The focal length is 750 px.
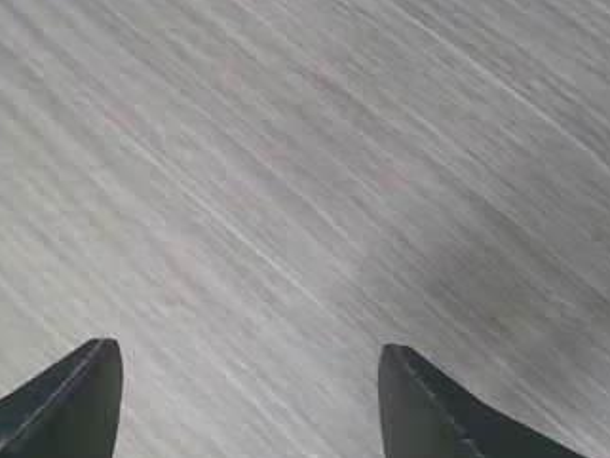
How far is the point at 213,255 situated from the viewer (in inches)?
11.03

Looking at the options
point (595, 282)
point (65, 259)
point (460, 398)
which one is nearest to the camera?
point (460, 398)

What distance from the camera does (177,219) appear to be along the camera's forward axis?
285mm

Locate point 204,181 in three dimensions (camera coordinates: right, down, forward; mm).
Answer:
(-38, -18, 283)

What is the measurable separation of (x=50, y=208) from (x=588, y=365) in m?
0.211

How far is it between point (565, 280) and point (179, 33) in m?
0.167

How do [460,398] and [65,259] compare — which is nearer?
[460,398]

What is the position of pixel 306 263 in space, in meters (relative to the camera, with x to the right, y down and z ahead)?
(0.000, 0.013, 0.270)

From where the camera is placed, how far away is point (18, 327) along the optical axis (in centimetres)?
30.5

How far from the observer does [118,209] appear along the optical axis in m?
0.293

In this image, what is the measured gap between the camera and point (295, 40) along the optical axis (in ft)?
0.900

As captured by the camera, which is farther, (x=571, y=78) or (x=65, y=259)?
(x=65, y=259)

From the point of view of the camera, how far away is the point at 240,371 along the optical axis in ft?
0.904

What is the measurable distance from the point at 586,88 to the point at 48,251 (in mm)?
211

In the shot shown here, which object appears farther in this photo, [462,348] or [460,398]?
[462,348]

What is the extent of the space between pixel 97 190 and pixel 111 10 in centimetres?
7.2

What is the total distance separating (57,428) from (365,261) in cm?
17.2

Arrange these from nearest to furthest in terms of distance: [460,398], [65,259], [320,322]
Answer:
1. [460,398]
2. [320,322]
3. [65,259]

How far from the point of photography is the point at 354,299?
0.868ft

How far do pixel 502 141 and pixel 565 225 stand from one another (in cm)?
3.4

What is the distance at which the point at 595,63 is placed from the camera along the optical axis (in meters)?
0.246

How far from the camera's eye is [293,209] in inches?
10.71

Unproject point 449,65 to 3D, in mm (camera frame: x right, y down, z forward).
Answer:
(49, -55, 258)
